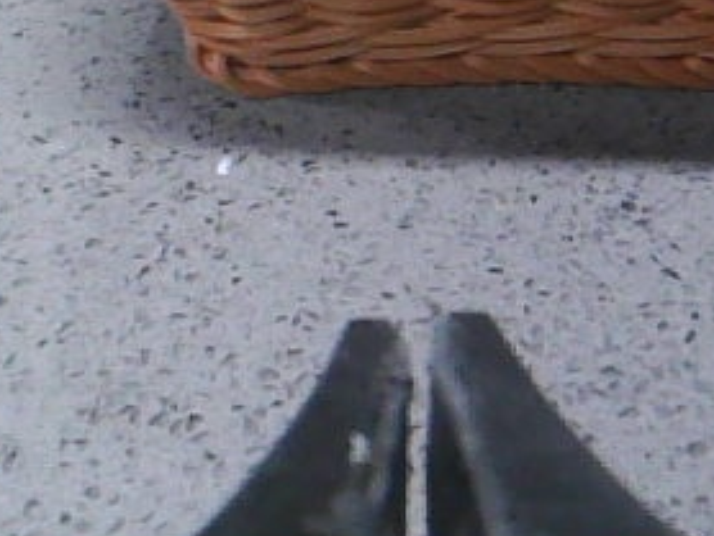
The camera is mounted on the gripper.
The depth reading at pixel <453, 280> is 0.20 m.
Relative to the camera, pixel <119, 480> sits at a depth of 0.17 m.
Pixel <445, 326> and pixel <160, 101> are 0.14 m apart.
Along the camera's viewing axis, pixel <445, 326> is 0.11 m out.
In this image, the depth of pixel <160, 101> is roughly 0.24 m.
